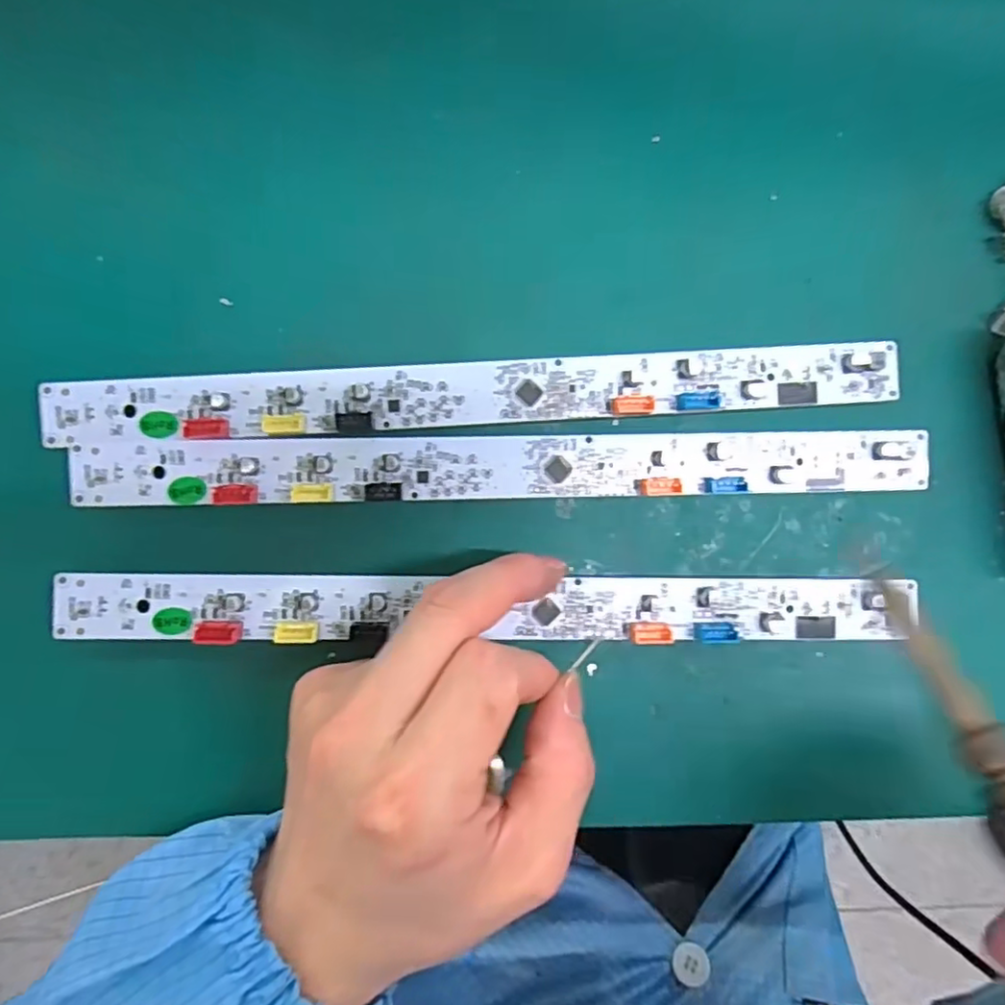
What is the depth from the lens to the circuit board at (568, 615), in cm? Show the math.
Opposite edges: (49, 610), (884, 610)
Actual size across the line of sight ≈ 28.1 cm
Size in pixels = 884 − 49 = 835 px
Focal length ≈ 630 px
Depth = focal length × actual size ÷ size in pixels = 630 × 28.1 ÷ 835 = 21.2 cm
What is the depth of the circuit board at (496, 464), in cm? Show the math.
Opposite edges: (69, 474), (929, 458)
Actual size across the line of sight ≈ 29.2 cm
Size in pixels = √((929 − 69)² + (474 − 458)²) = 860 px
Depth = focal length × actual size ÷ size in pixels = 630 × 29.2 ÷ 860 = 21.4 cm
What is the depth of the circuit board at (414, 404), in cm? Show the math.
Opposite edges: (37, 415), (897, 372)
Actual size across the line of sight ≈ 29.1 cm
Size in pixels = √((897 − 37)² + (415 − 372)²) = 861 px
Depth = focal length × actual size ÷ size in pixels = 630 × 29.1 ÷ 861 = 21.3 cm
